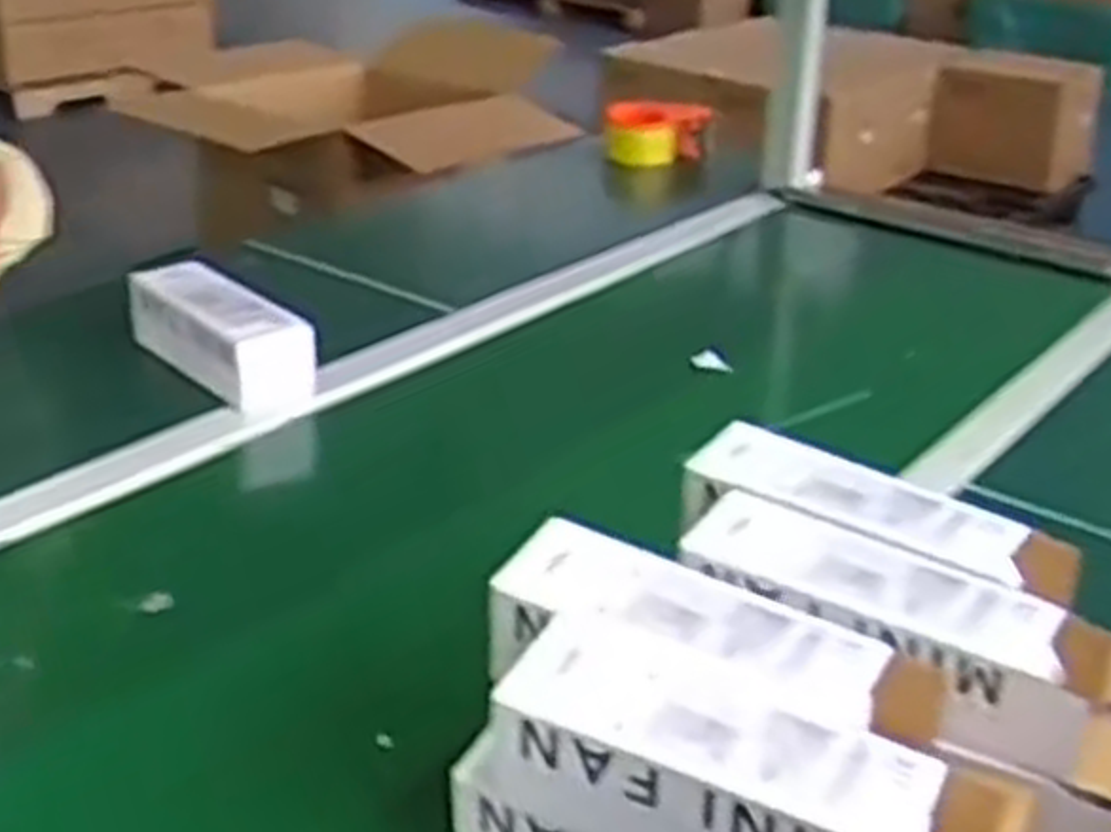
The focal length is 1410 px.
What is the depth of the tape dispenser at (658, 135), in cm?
187.9
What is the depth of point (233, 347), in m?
1.11
